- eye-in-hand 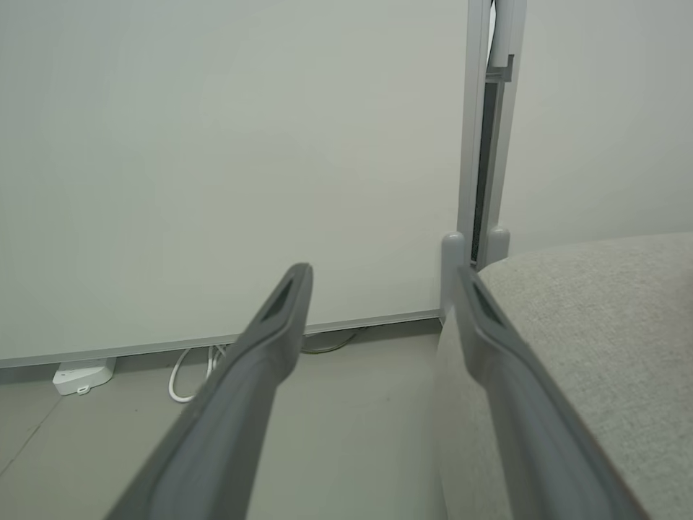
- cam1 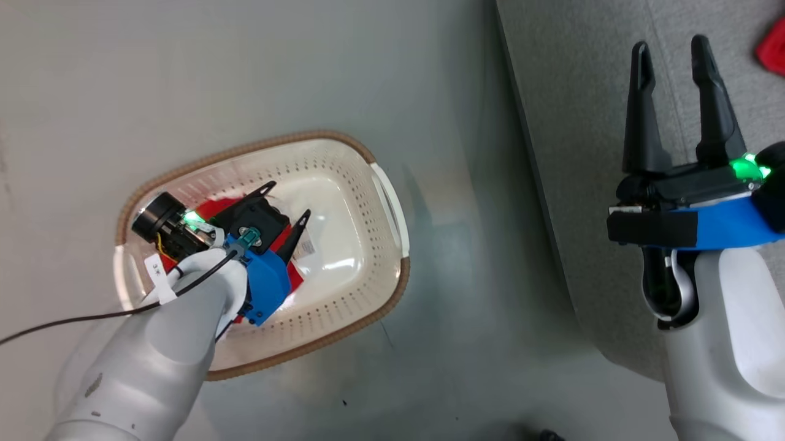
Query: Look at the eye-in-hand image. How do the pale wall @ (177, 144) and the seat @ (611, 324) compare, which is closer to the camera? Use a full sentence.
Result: Of the two, the pale wall @ (177, 144) and the seat @ (611, 324), the one nearest the camera is the seat.
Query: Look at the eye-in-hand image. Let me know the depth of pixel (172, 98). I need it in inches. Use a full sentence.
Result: The range from the camera to pixel (172, 98) is 18 inches.
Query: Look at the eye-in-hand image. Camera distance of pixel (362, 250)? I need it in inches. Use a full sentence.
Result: From the lens, pixel (362, 250) is about 23 inches away.
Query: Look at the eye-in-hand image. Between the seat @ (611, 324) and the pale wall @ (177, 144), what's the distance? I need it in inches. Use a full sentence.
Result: The distance of the seat @ (611, 324) from the pale wall @ (177, 144) is about 21 inches.
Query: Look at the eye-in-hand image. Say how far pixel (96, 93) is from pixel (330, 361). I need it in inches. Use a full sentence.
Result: A straight line from pixel (96, 93) to pixel (330, 361) would be 21 inches long.
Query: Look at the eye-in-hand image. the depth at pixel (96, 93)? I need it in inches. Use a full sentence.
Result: The z-distance from the camera to pixel (96, 93) is 18 inches.
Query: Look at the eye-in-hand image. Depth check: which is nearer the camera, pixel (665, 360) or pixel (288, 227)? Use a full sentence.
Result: Comparing how far pixel (665, 360) and pixel (288, 227) are from the camera, the nearer is pixel (665, 360).
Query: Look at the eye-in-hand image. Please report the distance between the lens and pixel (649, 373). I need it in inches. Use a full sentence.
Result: The distance from the camera to pixel (649, 373) is 7 inches.
